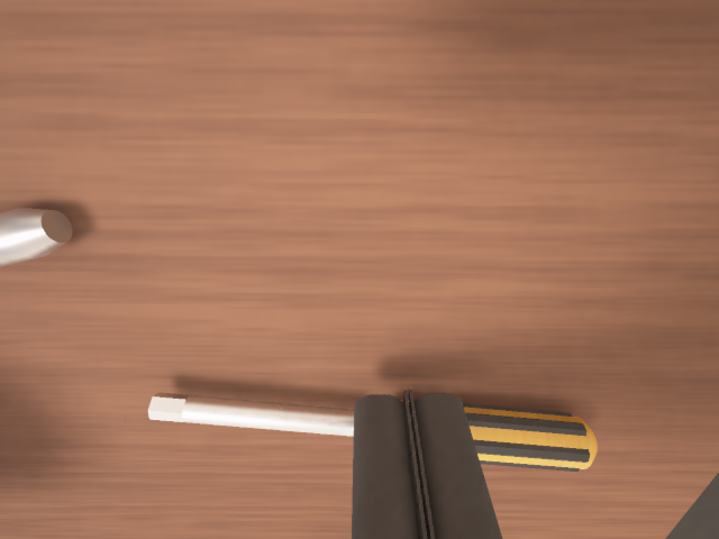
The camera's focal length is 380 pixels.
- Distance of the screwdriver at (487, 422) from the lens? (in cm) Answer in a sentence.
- The screwdriver at (487, 422) has a depth from the camera of 11.1 cm.
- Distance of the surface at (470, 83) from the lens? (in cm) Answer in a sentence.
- The surface at (470, 83) has a depth from the camera of 7.6 cm.
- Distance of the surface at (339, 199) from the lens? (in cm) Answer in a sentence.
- The surface at (339, 199) has a depth from the camera of 8.8 cm.
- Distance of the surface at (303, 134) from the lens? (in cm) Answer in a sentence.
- The surface at (303, 134) has a depth from the camera of 8.1 cm.
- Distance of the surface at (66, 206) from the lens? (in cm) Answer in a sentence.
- The surface at (66, 206) has a depth from the camera of 8.9 cm.
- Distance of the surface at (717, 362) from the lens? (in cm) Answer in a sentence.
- The surface at (717, 362) has a depth from the camera of 11.4 cm.
